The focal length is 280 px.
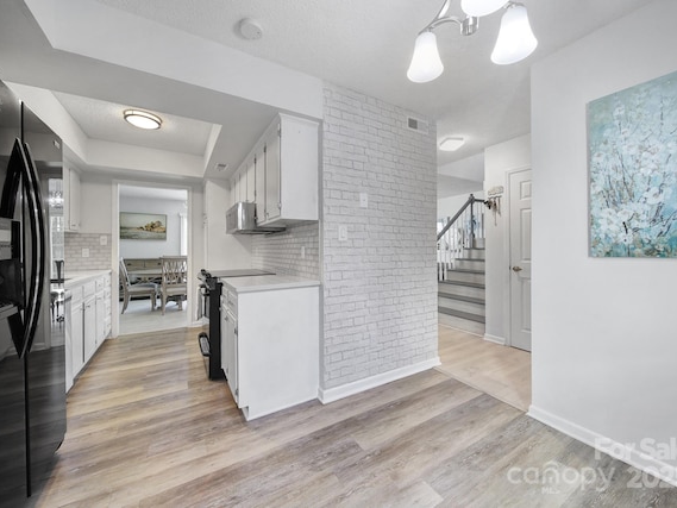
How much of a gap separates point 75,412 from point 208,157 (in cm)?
268

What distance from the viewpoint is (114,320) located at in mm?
3870

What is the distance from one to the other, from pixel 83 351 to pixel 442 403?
3302 mm

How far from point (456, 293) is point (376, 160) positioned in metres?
3.00

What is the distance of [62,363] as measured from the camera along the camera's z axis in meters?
1.61

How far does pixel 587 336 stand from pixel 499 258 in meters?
1.97

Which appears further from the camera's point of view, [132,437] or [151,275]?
[151,275]

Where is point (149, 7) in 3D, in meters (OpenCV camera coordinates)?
(-1.06, -1.38, 1.57)

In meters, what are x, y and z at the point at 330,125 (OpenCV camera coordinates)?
(-0.07, -1.06, 2.33)

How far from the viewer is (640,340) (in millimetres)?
1599

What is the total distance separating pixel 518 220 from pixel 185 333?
469 centimetres

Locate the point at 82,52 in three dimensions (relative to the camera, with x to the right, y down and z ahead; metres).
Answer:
(-1.37, -1.08, 1.51)

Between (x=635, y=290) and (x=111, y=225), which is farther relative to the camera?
(x=111, y=225)

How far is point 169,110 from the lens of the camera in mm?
2130

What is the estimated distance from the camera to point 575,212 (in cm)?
184

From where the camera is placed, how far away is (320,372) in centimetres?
233

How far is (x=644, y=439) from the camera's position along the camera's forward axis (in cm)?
159

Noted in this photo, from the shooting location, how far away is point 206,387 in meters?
2.50

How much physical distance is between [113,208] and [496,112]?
4908mm

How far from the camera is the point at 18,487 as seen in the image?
1183mm

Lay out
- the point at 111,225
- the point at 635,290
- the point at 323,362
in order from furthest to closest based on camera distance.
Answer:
the point at 111,225
the point at 323,362
the point at 635,290

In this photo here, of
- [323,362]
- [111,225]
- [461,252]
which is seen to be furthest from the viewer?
[461,252]

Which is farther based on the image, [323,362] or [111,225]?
[111,225]
